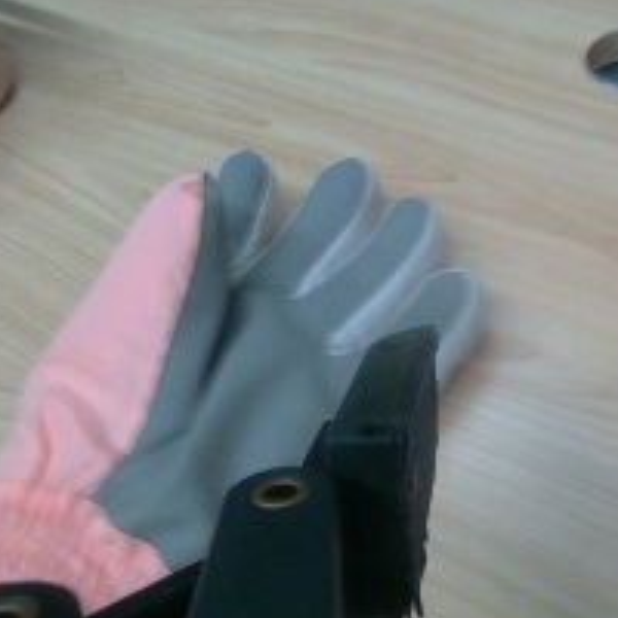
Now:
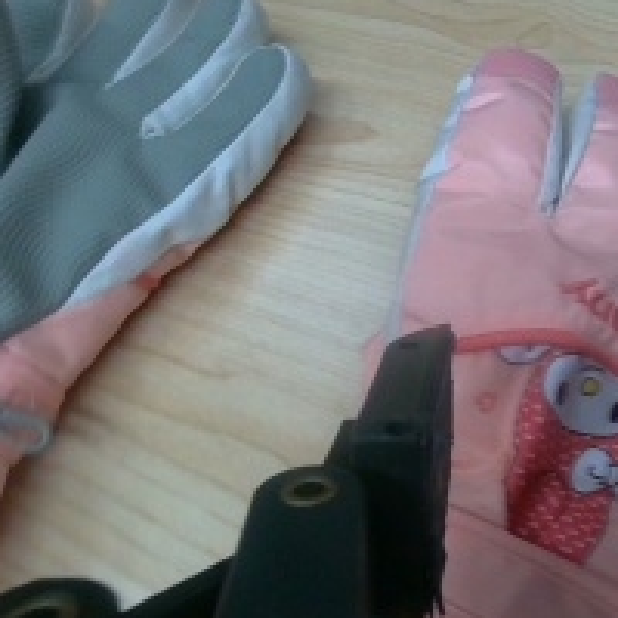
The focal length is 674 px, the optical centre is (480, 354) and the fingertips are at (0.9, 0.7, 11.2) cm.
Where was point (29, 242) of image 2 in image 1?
[223, 462]
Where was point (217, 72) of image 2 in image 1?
[402, 290]
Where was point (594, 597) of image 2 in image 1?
out of view
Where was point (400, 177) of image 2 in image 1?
[560, 404]
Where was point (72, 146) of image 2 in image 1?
[266, 362]
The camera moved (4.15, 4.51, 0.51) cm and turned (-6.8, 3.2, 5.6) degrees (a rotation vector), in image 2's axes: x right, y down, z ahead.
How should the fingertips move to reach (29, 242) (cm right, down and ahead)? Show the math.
Same point in image 1: (223, 462)
Lens distortion: small
Corrected for the turn = (223, 462) rotated by (6.8, -3.2, -5.6) degrees = (191, 409)
Shift in y = 409 - 242 = 167 px
Pixels from centre = 409 - 354 = 55 px
Depth = (focal length * move down - pixels from centre * move ahead) / shift = (674 * 4.51 - 55 * 0.51) / 167 = (3039.74 - 28.05) / 167 = 3011.69 / 167 = 18.0 cm
Right of the camera ≈ -12.2 cm
Down from the camera ≈ -3.0 cm
Offset = (right, down, depth) - fingertips = (-12.2, -3.0, 18.0) - (0.9, 0.7, 11.2) = (-13.1, -3.7, 6.8) cm
Between the fingers? no
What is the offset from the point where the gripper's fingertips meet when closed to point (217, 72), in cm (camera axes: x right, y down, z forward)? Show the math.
Same point in image 1: (402, 290)
Lens distortion: small
Corrected for the turn = (402, 290) rotated by (6.8, -3.2, -5.6) degrees = (352, 217)
Shift in y = 217 - 72 = 145 px
Pixels from centre = 217 - 354 = -137 px
Depth = (focal length * move down - pixels from centre * move ahead) / shift = (674 * 4.51 - (-137) * 0.51) / 145 = (3039.74 - (-69.87)) / 145 = 3109.61 / 145 = 21.4 cm
Right of the camera = (x - centre x) * depth / focal length = (217 - 480) * 21.4 / 674 = -8.4 cm
Down from the camera = (y - centre y) * depth / focal length = (72 - 354) * 21.4 / 674 = -9.0 cm
Offset = (right, down, depth) - fingertips = (-8.4, -9.0, 21.4) - (0.9, 0.7, 11.2) = (-9.3, -9.7, 10.2) cm
Between the fingers? no
